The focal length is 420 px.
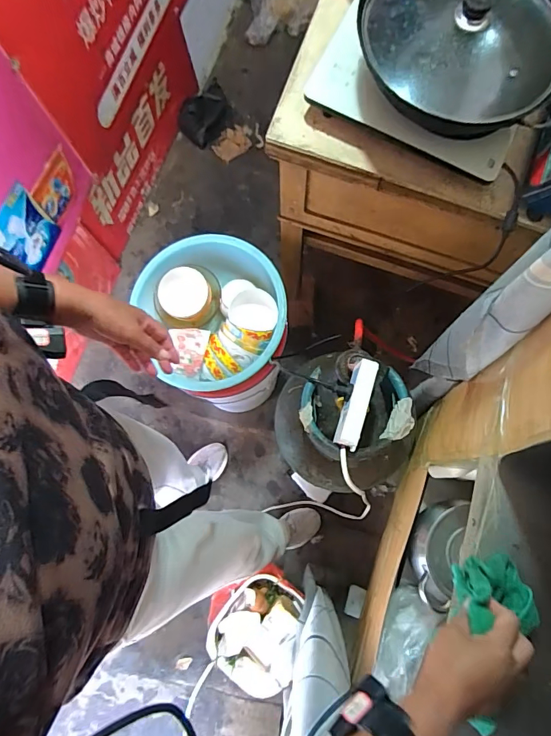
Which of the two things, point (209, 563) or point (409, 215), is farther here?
point (409, 215)

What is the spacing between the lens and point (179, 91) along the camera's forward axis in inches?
64.57

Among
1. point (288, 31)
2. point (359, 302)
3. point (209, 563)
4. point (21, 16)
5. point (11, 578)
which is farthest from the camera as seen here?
point (288, 31)

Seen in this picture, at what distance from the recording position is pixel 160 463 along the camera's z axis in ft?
2.931

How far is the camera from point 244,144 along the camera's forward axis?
1.685 meters

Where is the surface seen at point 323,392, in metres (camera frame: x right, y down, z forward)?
(0.108, 0.057, 0.872)

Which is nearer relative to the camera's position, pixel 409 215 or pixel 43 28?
pixel 409 215

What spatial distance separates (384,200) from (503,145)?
0.212 metres

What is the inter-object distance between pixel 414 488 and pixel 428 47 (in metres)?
0.729

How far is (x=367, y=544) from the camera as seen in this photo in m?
1.256

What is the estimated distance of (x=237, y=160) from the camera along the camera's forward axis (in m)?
1.663

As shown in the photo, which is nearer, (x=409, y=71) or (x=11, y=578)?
(x=11, y=578)

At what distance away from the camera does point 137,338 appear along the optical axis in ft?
1.894

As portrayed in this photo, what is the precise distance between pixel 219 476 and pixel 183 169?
3.653 feet

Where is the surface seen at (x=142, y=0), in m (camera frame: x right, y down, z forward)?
(-0.352, -1.003, 1.322)

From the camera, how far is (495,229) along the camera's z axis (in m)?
0.770

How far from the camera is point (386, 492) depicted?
129.9cm

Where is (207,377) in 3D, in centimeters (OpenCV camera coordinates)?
(-14.7, 3.1, 101.4)

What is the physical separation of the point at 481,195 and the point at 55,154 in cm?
103.4

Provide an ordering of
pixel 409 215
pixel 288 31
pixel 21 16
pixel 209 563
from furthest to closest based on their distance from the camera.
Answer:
pixel 288 31, pixel 21 16, pixel 409 215, pixel 209 563

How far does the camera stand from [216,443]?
1.398m

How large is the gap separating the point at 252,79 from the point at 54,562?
191.5 cm

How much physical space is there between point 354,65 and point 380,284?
0.808 m
